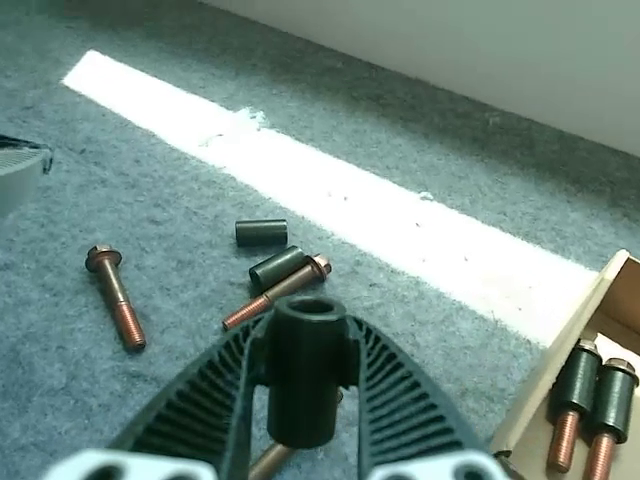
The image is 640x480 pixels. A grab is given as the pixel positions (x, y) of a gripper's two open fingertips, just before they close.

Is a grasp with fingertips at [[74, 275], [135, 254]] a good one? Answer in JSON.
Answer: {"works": true}

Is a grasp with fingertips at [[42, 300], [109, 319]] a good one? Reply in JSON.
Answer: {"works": false, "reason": "misses"}

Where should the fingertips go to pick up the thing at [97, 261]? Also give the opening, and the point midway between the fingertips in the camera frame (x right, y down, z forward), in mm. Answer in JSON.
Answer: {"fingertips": [[80, 237], [166, 300]], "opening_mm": 82, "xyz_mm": [-132, 17, 284]}

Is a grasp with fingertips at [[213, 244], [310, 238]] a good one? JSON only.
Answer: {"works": true}

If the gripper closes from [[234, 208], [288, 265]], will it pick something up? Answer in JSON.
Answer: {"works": false, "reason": "blocked"}

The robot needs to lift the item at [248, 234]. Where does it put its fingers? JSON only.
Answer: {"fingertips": [[225, 239], [298, 238]]}

